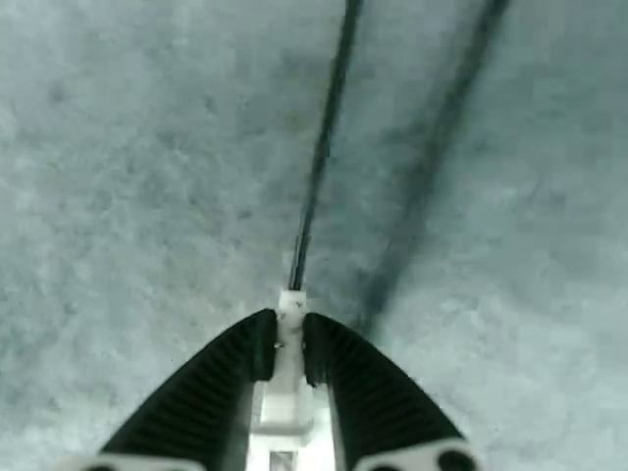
[request] i need the depth for the spot at (82,195)
[m]
[reply] 0.116 m.
[request] How far apart, point to point, are the spot at (183,124) and the spot at (292,331)? [m]
[reply] 0.060 m.
[request] How far away from the viewer does the spot at (522,153) sit? [m]
[reply] 0.116 m.
[request] depth from camera for the spot at (183,124)
[m]
[reply] 0.110 m.
